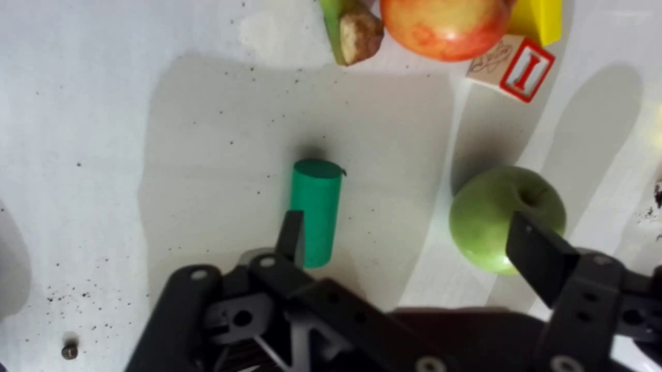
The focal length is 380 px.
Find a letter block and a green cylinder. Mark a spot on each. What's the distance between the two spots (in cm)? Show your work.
Letter block: pixel (512, 67), depth ≈ 21.6 cm
Green cylinder: pixel (317, 201), depth ≈ 21.5 cm
Offset in the image plane ≈ 13.5 cm
Depth offset = 21.6 - 21.5 = 0.1 cm
Total distance = √(offset in the image plane² + depth offset²) = √(13.5² + 0.1²) = 13.5 cm
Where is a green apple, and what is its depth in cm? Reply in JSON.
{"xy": [480, 222], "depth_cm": 23.0}
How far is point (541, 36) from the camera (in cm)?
21.7
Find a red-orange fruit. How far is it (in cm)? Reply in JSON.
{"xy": [447, 26], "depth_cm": 16.0}
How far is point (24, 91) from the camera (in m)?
0.169
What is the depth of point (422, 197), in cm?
27.2
